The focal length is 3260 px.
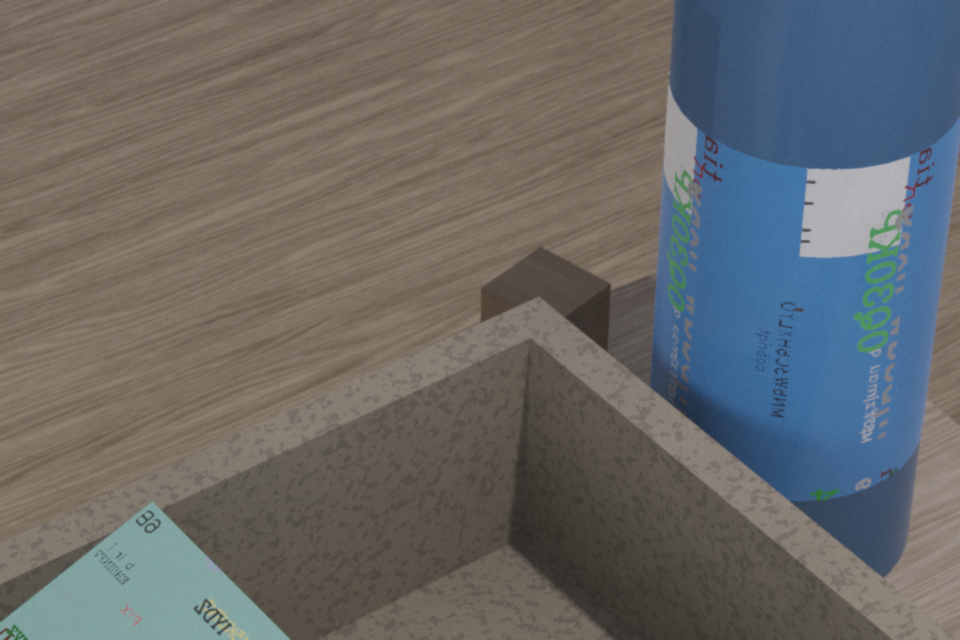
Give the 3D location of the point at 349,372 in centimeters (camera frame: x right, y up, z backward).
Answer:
(-8.2, -3.3, -203.3)

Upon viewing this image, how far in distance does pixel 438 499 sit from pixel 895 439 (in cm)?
12.5

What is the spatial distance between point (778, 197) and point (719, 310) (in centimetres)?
4.3

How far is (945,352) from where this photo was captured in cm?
205.8

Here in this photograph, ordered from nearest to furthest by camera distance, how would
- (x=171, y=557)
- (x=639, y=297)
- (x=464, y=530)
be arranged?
(x=171, y=557) < (x=464, y=530) < (x=639, y=297)

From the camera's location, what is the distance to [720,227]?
830mm

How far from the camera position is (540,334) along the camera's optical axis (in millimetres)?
875

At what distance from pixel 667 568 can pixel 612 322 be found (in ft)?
0.507

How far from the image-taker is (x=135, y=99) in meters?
2.264

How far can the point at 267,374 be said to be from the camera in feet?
6.663

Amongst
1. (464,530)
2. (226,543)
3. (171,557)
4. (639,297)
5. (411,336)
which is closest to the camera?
(171,557)

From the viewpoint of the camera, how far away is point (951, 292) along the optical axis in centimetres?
210.6

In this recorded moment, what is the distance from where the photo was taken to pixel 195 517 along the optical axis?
82.7 cm

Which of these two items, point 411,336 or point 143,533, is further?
point 411,336

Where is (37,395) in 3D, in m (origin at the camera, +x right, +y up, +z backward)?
(-0.273, -0.047, -2.012)

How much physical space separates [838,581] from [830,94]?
120 mm

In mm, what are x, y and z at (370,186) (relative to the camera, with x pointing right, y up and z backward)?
(-74, 90, -2188)

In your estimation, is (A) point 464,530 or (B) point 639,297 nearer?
(A) point 464,530

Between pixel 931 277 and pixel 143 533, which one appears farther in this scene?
pixel 931 277

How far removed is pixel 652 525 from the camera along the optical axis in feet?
2.814

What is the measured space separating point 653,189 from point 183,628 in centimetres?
145.0

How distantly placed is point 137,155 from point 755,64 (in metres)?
1.449

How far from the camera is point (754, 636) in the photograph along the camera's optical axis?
837 mm
